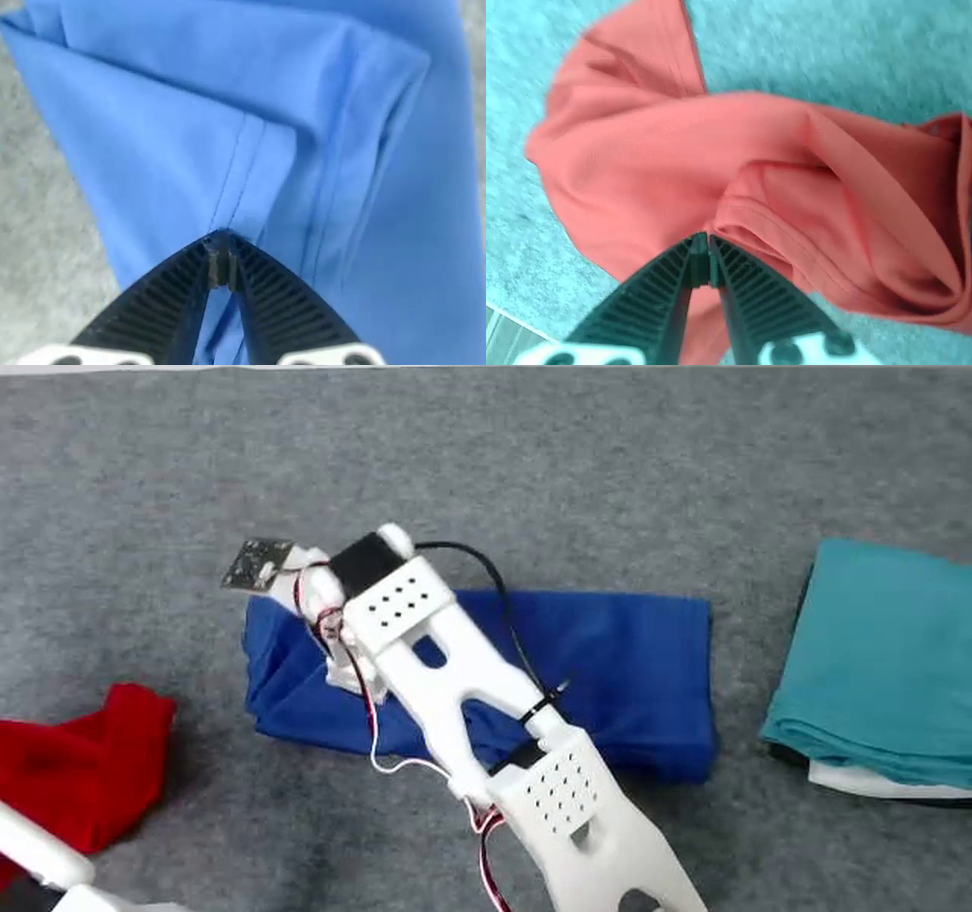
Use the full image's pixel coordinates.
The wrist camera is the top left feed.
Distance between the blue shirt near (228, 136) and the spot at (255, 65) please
2.5 centimeters
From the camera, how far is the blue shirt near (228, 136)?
12.4 centimeters
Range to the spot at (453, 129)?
12.1 centimeters
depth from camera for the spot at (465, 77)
11.8 centimeters
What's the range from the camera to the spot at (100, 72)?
11.9 centimeters
